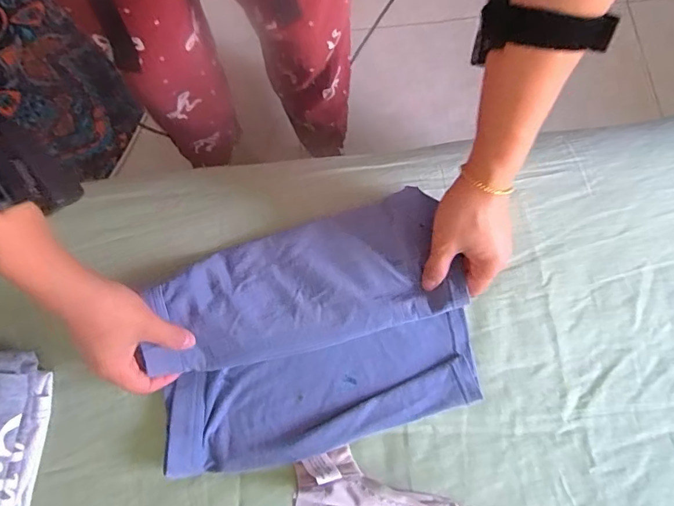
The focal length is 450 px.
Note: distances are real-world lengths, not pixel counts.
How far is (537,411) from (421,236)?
185 millimetres

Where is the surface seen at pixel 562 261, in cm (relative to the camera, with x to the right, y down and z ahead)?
(21.3, 0.8, 42.9)

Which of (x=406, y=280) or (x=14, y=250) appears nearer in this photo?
(x=14, y=250)

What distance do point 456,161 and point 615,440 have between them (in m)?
0.29

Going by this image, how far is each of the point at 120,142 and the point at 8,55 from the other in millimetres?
340

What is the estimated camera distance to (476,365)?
1.349ft

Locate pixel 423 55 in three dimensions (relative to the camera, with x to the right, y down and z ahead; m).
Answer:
(0.196, -0.449, 1.034)

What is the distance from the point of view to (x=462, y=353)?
16.14 inches

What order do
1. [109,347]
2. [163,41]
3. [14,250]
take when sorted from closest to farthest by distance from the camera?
1. [14,250]
2. [109,347]
3. [163,41]

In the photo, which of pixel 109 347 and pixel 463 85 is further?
pixel 463 85

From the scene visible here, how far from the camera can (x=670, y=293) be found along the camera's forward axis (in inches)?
16.37

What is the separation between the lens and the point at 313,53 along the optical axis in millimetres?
598

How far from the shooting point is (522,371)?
0.41 m

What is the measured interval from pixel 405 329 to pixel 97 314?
0.829ft

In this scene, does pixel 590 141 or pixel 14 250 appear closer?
pixel 14 250

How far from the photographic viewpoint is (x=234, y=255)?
426 mm

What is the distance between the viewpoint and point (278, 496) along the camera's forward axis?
389 millimetres

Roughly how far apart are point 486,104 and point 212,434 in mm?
351

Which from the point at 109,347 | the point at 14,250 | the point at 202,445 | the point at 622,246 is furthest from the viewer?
the point at 622,246

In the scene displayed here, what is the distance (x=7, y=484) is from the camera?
1.227ft

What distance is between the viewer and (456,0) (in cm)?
108.7

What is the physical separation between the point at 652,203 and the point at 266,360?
1.295 ft

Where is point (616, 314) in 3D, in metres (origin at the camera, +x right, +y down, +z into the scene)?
(0.255, 0.056, 0.414)
